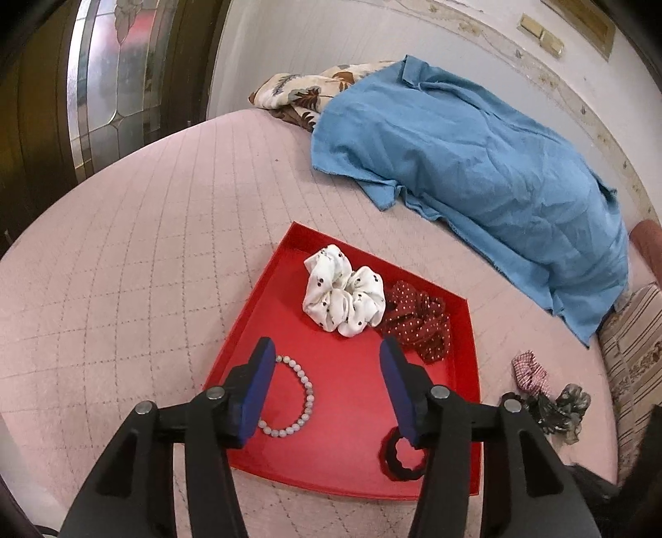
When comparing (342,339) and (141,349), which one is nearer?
(141,349)

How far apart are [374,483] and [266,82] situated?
87.0 cm

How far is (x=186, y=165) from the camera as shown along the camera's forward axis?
34.5 centimetres

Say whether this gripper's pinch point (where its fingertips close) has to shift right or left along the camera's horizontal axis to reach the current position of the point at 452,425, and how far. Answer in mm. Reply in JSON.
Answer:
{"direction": "right", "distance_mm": 36}

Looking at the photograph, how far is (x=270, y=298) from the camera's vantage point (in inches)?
9.24

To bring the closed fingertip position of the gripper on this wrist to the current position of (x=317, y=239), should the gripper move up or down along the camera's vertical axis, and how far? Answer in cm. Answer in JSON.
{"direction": "up", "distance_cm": 7.6}

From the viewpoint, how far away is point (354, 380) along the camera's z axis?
0.690 feet

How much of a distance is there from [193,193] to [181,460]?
12.59 inches

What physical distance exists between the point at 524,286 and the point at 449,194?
0.906 feet

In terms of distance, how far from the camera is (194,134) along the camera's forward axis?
0.424 meters

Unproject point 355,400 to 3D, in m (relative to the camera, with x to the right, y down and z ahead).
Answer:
(0.022, 0.104, 0.198)

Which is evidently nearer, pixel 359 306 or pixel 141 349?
pixel 141 349

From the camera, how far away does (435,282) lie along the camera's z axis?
350 mm

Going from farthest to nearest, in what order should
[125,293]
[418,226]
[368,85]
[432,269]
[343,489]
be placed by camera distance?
[368,85] > [418,226] > [432,269] > [125,293] > [343,489]

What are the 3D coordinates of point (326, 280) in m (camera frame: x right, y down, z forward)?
(-0.002, 0.003, 0.216)

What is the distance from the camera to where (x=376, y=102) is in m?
0.475

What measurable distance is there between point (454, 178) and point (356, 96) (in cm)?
29.2

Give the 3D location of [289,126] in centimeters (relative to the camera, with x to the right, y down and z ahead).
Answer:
(-9.6, -36.8, 53.5)

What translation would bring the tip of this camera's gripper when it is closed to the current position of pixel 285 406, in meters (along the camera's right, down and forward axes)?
(-0.033, 0.064, 0.045)

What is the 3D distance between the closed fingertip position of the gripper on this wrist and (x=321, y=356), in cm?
9.2

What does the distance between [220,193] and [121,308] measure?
213 mm

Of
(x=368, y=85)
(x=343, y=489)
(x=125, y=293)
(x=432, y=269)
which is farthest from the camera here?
(x=368, y=85)

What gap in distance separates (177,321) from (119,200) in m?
0.228

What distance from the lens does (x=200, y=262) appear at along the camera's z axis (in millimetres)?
239

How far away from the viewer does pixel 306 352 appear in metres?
0.213

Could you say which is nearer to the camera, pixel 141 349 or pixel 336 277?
pixel 141 349

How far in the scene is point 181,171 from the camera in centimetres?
33.0
